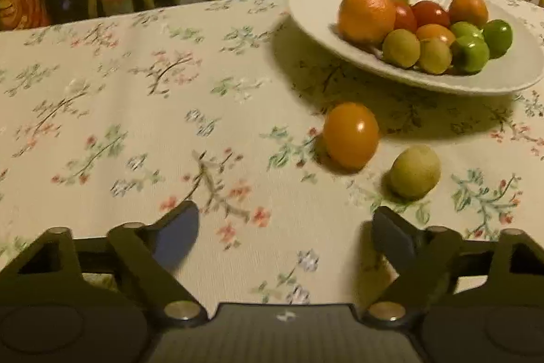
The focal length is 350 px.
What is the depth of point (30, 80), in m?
0.23
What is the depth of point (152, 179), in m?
0.17
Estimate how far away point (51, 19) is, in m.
1.04
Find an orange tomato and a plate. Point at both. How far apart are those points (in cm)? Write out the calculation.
Orange tomato: at (350, 135), depth ≈ 17.1 cm
Plate: at (524, 71), depth ≈ 20.1 cm
Offset across the image ≈ 14.3 cm
Depth offset = 20.1 − 17.1 = 3.0 cm
Total distance = √(offset across the image² + depth offset²) = √(14.3² + 3.0²) = 14.6 cm
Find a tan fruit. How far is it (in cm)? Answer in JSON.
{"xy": [414, 171], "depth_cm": 15.7}
